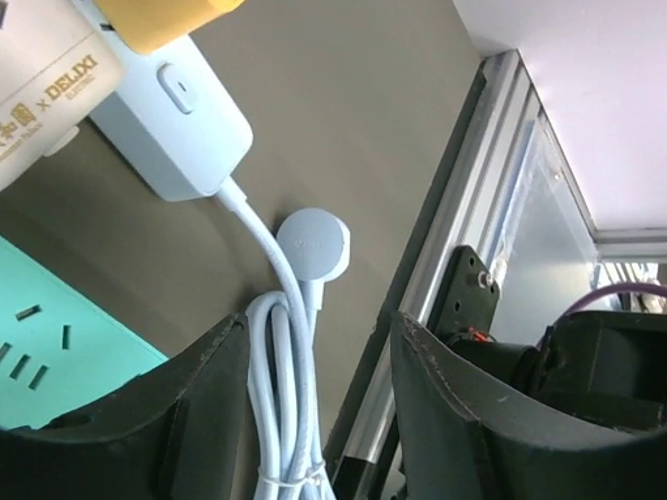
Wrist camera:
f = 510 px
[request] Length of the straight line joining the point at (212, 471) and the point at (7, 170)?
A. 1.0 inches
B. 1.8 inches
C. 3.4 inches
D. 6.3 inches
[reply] C
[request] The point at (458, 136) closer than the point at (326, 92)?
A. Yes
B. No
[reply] B
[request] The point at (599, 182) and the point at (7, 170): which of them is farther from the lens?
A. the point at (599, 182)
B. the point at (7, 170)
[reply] A
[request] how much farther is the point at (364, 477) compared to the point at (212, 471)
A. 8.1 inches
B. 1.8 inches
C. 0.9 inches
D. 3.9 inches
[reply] A
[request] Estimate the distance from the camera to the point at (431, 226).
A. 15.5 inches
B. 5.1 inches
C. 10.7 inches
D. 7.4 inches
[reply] A
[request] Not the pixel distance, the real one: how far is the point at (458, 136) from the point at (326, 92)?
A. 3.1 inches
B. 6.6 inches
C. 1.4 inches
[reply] B
